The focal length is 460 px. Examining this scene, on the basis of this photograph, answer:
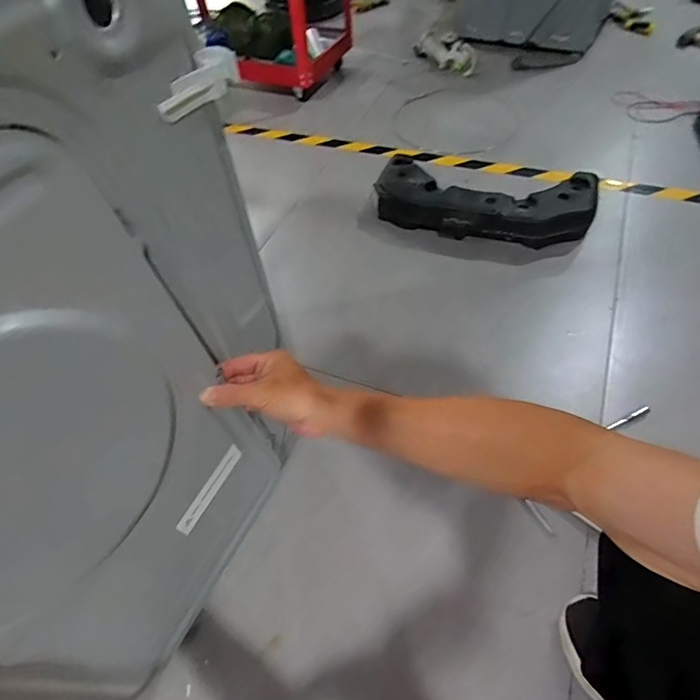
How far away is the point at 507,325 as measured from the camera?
869mm

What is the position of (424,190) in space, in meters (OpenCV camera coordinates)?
(0.174, -0.370, 1.074)

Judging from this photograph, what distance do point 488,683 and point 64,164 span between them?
27.40 inches

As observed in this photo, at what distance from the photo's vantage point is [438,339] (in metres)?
0.894

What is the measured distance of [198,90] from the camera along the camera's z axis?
0.317 m

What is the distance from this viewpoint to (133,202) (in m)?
0.306

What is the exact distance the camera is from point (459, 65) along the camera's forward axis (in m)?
1.611

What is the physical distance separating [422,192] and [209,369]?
0.817 m

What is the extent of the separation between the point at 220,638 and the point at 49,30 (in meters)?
0.671

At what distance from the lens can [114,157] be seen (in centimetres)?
28.4

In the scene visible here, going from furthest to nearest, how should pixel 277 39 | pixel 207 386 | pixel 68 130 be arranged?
pixel 277 39 → pixel 207 386 → pixel 68 130

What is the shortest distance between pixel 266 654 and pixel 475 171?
1.176 meters

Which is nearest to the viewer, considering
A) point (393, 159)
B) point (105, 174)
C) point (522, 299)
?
point (105, 174)

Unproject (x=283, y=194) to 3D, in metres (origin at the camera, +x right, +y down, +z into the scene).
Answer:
(-0.186, -0.437, 1.299)

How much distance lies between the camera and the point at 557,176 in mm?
1181

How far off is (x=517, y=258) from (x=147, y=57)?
0.924 metres

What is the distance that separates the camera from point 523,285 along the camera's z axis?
89.1 centimetres

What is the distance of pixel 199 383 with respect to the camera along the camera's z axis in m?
0.411

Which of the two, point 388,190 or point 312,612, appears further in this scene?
point 388,190

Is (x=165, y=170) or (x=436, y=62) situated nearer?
(x=165, y=170)

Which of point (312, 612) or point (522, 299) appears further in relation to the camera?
point (522, 299)

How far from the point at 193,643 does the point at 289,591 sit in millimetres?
141

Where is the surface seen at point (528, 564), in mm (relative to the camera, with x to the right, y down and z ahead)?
(245, 294, 615)
